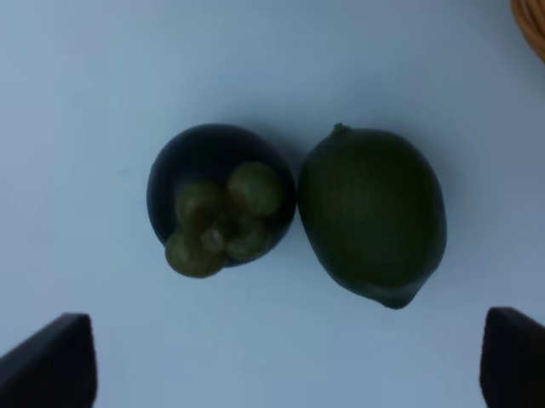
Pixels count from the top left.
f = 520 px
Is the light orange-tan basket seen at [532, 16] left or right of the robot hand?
Confirmed: right.
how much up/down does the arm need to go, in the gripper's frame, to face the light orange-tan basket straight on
Just 6.5 cm up.
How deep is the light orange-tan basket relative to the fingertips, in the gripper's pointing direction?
Roughly 8.4 cm.
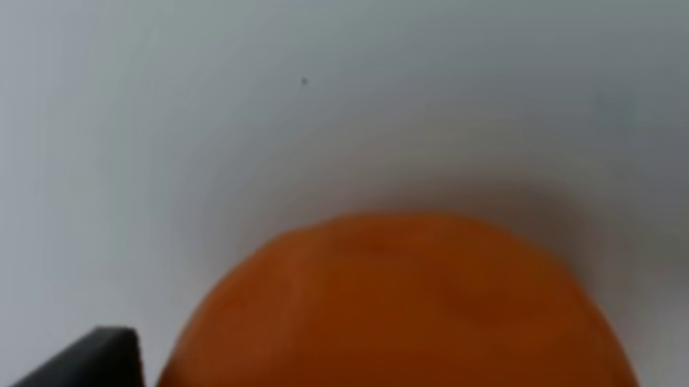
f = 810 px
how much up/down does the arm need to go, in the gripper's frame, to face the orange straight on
Just 1.3 cm up.
